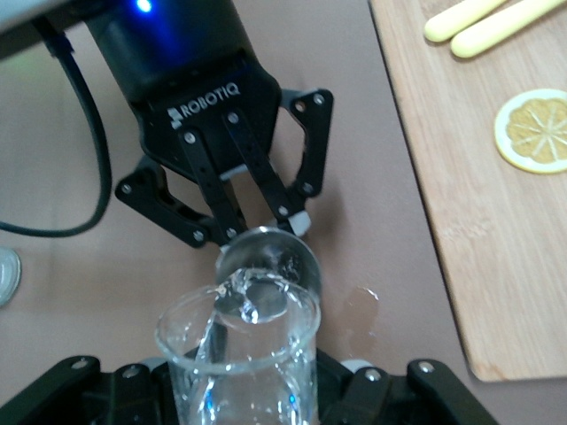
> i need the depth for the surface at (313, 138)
17.8 cm
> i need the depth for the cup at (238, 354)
12.1 cm
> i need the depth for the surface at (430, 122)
25.3 cm
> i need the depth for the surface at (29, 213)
41.1 cm
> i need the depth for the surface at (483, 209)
22.7 cm
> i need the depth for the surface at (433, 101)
25.6 cm
